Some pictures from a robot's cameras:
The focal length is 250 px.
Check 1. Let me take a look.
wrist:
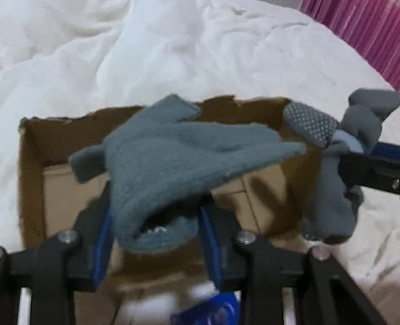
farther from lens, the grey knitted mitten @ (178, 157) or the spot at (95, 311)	the spot at (95, 311)
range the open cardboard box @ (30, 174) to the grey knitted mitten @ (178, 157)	13.1 centimeters
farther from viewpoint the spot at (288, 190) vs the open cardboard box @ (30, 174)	the spot at (288, 190)
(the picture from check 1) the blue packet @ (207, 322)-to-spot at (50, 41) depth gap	19.1 centimeters
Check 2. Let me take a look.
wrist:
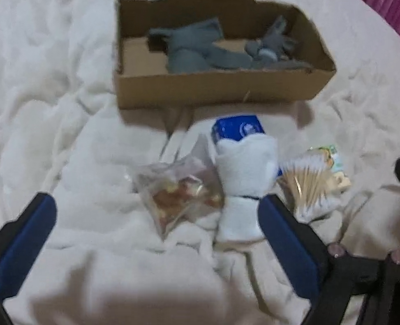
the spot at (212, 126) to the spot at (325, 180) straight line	14.7 centimeters
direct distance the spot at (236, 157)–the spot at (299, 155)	14.8 centimeters
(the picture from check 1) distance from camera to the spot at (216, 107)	21.4 centimeters
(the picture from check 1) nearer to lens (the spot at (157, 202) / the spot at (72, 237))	the spot at (72, 237)
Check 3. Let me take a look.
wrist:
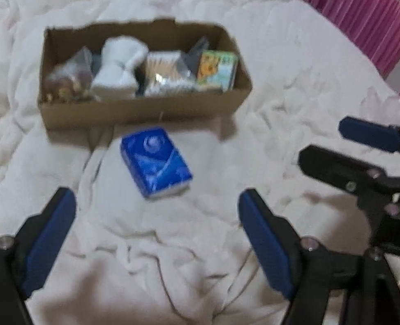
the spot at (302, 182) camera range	37.1 centimeters
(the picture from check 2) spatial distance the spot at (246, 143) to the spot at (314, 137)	18.5 centimeters
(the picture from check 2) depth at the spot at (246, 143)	20.4 centimeters
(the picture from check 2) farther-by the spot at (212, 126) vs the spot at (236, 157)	7.2 centimeters
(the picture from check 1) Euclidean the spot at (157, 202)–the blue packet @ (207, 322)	13.1 centimeters
